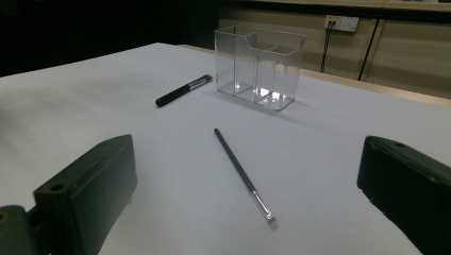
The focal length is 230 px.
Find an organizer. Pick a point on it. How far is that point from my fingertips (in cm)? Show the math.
Where the fingertips would meet: at (243, 140), depth ≈ 11.2 cm
Organizer: at (259, 53), depth ≈ 31.9 cm
Ahead = object depth − fingertip depth = 31.9 − 11.2 = 20.7 cm
Right of the fingertips ≈ 3.8 cm
Down from the fingertips ≈ -10.8 cm
Straight-line distance = √(ahead² + right² + down²) = √(20.7² + 3.8² + (-10.8)²) = 23.7 cm
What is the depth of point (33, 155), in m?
0.259
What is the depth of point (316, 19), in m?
1.375
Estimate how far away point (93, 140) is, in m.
0.282
